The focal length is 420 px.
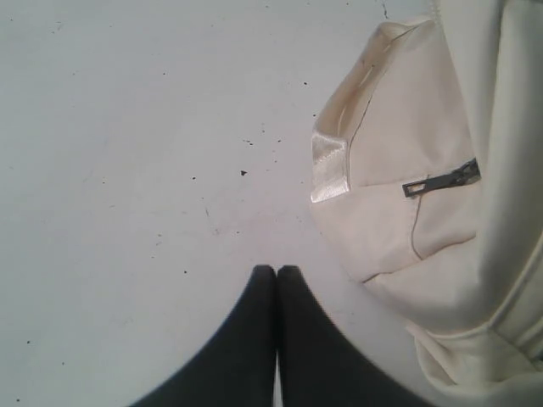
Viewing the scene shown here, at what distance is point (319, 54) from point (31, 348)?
294 millimetres

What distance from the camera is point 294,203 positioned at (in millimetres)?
259

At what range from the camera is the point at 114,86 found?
341 millimetres

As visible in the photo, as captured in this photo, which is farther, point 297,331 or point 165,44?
point 165,44

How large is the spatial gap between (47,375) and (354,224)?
0.559 ft

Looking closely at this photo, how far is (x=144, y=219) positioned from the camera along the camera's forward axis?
0.851ft

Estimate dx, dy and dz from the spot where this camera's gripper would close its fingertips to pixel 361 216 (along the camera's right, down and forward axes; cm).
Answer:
(4.6, -1.5, 9.7)

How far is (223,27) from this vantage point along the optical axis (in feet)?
1.290

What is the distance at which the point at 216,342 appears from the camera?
79 millimetres

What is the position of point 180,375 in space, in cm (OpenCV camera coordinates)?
(-1.5, 3.1, 6.8)

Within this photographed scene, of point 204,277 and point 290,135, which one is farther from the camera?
point 290,135

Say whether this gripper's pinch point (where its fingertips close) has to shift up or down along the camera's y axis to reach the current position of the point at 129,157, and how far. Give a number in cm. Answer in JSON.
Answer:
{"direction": "up", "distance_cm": 5.1}

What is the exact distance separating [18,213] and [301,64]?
0.782ft

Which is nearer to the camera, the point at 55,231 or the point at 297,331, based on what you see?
the point at 297,331

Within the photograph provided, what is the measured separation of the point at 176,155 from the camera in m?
0.291

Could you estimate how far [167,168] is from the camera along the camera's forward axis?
284 millimetres

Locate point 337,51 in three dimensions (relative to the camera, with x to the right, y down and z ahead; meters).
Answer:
(0.058, -0.116, 0.363)

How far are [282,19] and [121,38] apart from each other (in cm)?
15.0

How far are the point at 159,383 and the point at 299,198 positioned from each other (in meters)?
0.127

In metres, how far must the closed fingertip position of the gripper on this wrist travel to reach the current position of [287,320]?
0.033

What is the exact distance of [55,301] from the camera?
0.231m

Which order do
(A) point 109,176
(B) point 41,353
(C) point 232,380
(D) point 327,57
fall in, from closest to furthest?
1. (C) point 232,380
2. (B) point 41,353
3. (A) point 109,176
4. (D) point 327,57

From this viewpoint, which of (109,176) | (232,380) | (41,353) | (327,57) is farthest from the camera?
(327,57)

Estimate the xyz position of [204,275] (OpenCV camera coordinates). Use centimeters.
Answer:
(-3.7, 5.0, 23.3)

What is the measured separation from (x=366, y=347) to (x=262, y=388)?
155 mm

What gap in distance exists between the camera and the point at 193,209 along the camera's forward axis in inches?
10.26

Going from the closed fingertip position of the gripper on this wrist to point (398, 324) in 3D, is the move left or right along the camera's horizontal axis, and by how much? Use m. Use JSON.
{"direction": "right", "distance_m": 0.062}
